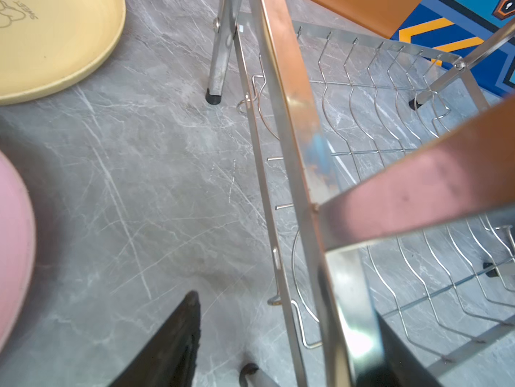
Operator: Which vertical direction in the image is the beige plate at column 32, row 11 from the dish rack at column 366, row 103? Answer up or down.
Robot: up
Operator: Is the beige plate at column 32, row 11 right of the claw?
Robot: no
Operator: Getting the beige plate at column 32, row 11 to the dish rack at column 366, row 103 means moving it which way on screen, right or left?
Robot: right
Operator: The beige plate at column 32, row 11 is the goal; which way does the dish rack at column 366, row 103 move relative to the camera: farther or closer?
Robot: closer
